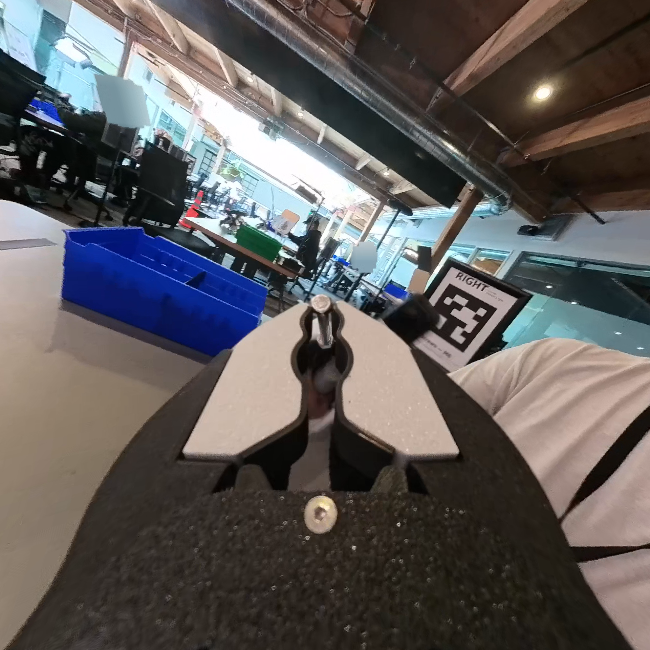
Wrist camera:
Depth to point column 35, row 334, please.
The camera is 32.2 centimeters from point column 35, row 334.
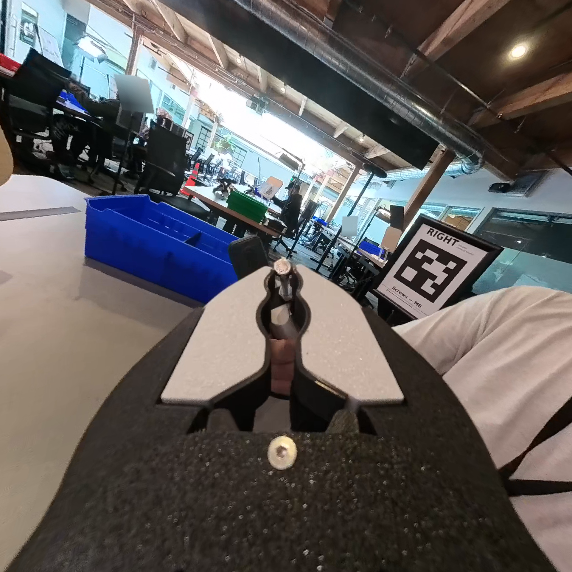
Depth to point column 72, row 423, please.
The camera is 21.0 centimeters from point column 72, row 423.
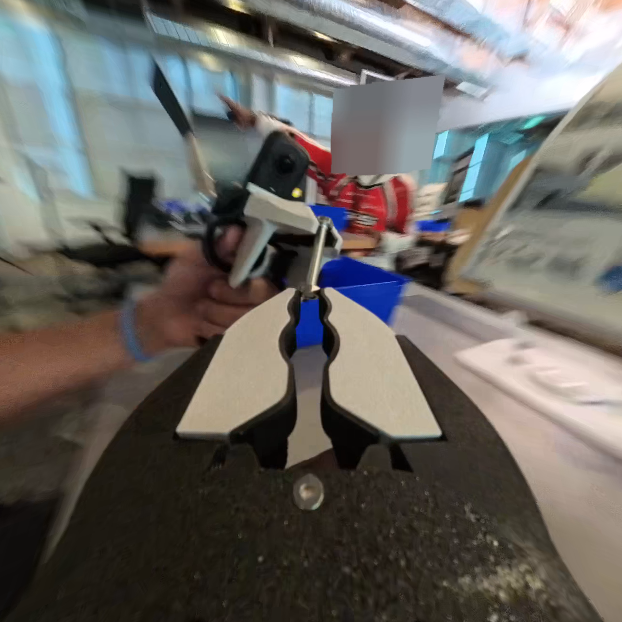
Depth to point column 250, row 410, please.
The camera is 6.8 centimeters from point column 250, row 410.
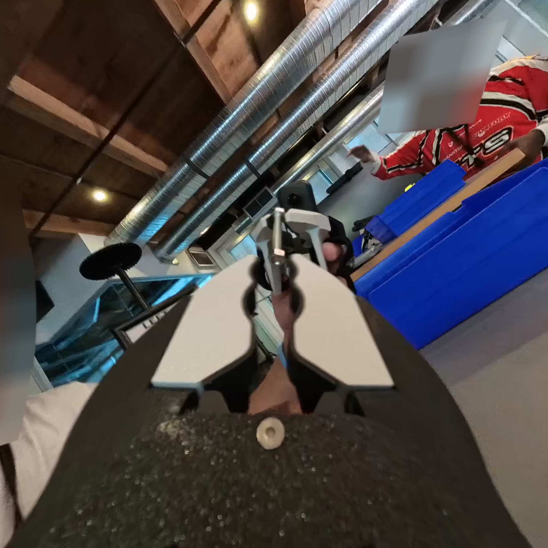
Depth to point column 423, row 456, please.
The camera is 4.6 centimeters from point column 423, row 456.
